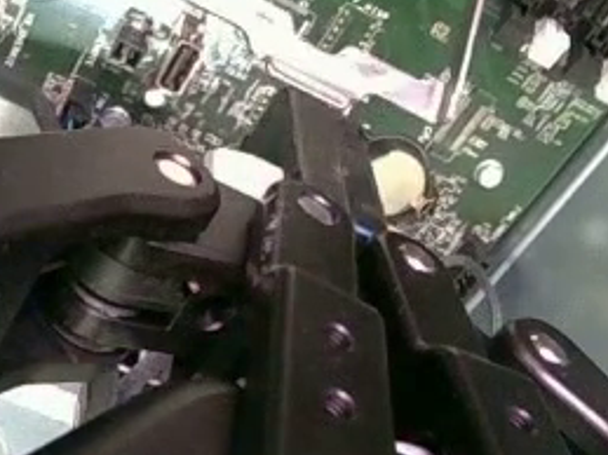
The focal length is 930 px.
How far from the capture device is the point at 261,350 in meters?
0.09

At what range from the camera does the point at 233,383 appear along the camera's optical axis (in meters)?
0.09

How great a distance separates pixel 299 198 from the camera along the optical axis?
0.12m

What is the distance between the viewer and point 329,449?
0.08 m

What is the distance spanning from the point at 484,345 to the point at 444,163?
142 millimetres

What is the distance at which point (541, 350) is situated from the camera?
0.12m

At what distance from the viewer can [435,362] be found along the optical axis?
0.341ft

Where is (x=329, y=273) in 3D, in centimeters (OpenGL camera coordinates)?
(0.3, -0.5, -11.0)

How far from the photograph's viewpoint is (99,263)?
106 mm

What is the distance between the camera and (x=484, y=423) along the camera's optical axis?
0.305 feet

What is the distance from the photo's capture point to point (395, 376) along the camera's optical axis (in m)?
0.11

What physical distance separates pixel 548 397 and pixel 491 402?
0.02 meters

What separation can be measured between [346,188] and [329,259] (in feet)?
0.10

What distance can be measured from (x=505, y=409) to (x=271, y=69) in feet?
0.52

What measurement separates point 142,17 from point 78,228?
0.477 feet

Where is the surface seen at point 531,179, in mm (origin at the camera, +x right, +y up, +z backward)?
(63, 13, -261)

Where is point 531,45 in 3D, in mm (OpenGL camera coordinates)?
(53, 43, -222)

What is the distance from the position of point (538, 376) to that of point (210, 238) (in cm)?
4.4
